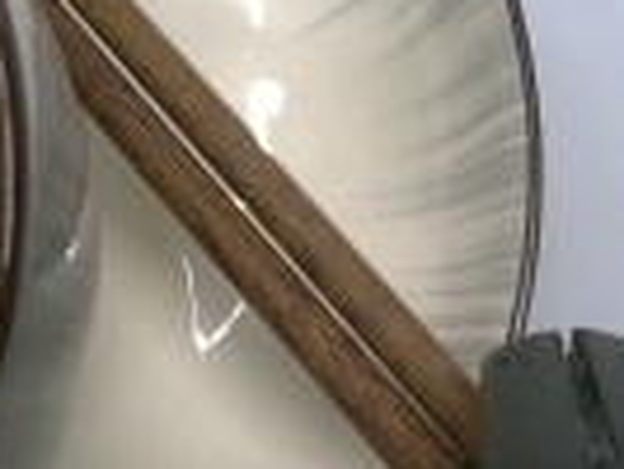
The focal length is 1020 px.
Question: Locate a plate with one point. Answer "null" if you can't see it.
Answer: [265, 30]

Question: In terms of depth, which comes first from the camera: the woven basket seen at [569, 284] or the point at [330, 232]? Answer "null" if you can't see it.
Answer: null

